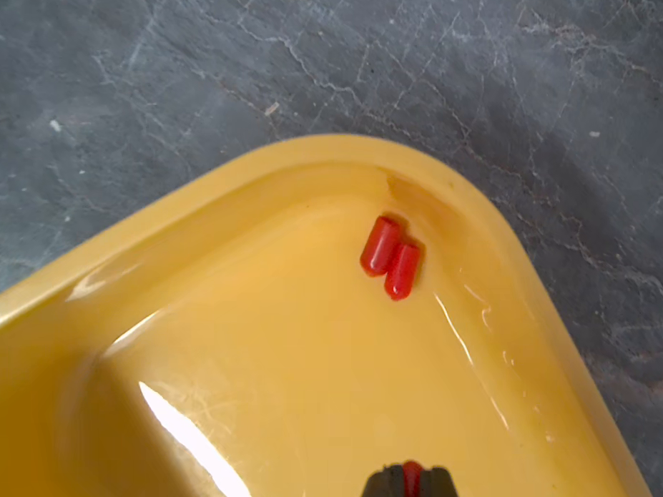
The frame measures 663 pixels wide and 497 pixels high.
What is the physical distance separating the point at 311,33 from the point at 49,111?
0.294 feet

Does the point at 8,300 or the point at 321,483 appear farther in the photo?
the point at 321,483

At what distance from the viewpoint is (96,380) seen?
176 mm

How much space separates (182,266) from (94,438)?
0.061 meters

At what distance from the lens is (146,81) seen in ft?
0.570

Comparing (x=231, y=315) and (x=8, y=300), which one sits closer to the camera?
(x=8, y=300)

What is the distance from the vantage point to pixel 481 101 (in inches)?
6.68

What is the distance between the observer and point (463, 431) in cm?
17.4

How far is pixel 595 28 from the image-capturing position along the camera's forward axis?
0.544 feet

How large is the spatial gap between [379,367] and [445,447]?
3.8cm

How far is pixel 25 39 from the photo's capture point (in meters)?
0.174

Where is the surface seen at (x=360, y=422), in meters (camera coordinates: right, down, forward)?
(0.012, 0.058, 0.175)

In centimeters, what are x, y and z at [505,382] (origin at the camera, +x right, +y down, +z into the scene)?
(6.6, 4.6, 17.2)

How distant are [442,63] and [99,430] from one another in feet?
0.549

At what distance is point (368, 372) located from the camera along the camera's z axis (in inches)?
6.85

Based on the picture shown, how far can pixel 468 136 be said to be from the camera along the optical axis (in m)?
0.171

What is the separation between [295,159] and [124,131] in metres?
0.091

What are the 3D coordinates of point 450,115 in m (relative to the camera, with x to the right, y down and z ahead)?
(0.044, -0.046, 0.170)

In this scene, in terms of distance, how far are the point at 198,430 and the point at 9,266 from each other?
80mm

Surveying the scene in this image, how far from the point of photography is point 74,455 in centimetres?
17.5
